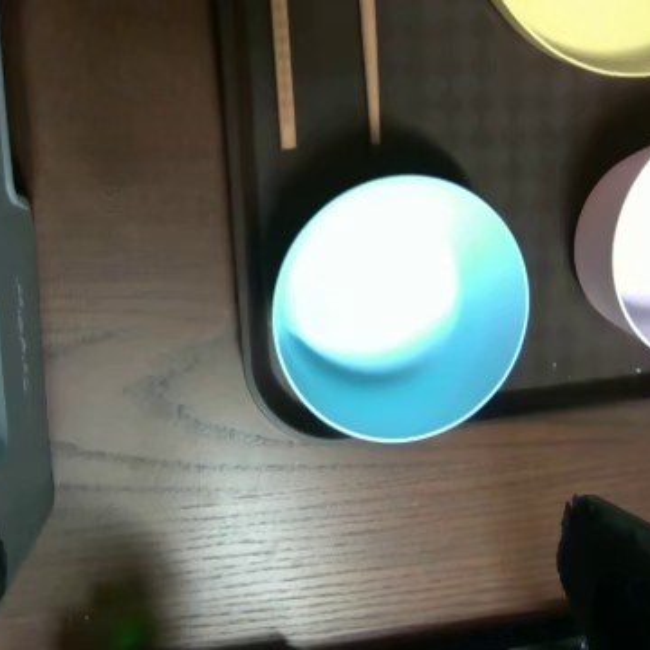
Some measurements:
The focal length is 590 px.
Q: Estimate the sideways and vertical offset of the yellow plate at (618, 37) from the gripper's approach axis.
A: Right by 0.180 meters and up by 0.075 meters
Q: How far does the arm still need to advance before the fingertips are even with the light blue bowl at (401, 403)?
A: Roughly 0.173 meters
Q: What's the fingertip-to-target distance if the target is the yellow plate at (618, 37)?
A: Roughly 0.330 meters
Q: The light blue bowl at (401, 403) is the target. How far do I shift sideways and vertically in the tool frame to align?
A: Right by 0.065 meters and down by 0.089 meters
